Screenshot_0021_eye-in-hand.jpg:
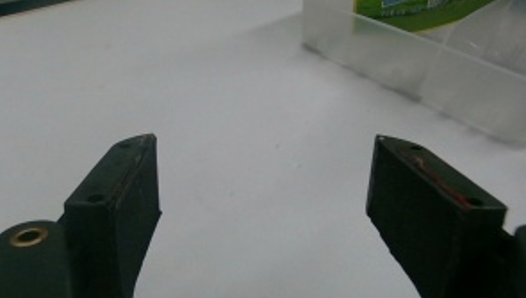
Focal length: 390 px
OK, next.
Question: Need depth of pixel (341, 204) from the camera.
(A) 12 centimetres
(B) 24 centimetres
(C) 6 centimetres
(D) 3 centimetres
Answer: (B)

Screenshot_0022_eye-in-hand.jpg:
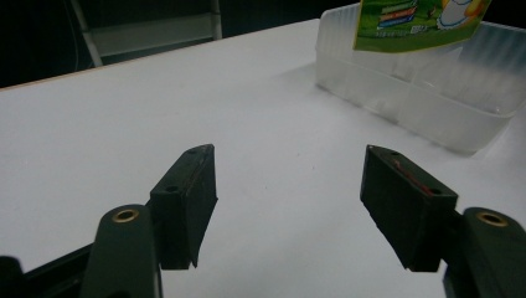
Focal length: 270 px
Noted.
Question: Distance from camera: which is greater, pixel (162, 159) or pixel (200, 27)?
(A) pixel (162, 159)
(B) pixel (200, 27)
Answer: (B)

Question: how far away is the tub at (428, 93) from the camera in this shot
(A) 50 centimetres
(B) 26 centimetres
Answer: (B)

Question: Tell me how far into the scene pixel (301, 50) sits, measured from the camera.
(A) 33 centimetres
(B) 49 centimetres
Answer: (B)

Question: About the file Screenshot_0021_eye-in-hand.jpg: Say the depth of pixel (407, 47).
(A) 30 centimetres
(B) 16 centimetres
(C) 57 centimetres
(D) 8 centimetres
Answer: (A)

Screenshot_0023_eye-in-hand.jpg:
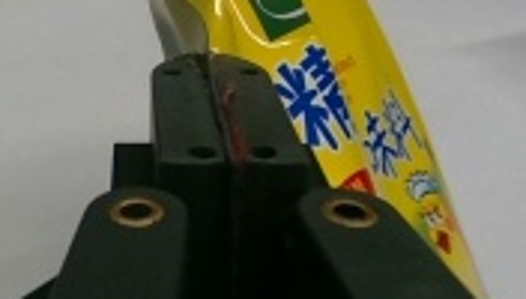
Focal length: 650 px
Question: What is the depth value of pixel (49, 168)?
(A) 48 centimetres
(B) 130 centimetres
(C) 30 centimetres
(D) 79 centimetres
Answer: (C)

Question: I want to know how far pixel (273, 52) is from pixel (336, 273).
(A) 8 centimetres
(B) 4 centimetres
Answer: (A)

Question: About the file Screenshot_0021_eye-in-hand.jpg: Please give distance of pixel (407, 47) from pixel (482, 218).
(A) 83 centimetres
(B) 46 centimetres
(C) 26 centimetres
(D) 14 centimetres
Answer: (C)

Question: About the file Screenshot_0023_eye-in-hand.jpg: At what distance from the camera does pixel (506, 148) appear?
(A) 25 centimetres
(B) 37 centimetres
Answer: (B)

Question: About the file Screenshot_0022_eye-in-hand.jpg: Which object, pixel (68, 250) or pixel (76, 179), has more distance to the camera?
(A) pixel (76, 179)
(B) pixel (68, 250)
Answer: (A)

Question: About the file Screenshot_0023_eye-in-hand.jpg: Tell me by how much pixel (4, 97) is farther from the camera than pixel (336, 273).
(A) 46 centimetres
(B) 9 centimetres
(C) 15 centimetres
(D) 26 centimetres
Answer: (D)

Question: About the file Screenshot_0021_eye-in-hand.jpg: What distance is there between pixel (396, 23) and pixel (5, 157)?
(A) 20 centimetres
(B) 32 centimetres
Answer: (B)

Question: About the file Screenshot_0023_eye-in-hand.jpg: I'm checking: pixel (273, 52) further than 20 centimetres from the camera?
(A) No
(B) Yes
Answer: (A)

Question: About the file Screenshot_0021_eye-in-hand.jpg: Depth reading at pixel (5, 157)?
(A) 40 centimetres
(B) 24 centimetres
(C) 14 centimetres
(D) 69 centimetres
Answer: (B)

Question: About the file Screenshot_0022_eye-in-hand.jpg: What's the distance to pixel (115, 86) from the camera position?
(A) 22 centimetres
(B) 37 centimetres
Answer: (B)

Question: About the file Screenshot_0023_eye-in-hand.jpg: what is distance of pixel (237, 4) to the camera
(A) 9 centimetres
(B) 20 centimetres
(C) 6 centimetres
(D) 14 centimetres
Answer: (D)

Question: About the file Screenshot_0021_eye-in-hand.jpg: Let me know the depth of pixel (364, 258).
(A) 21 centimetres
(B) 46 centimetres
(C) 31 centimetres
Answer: (A)

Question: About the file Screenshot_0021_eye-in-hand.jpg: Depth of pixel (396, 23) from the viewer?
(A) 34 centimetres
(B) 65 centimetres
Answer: (A)

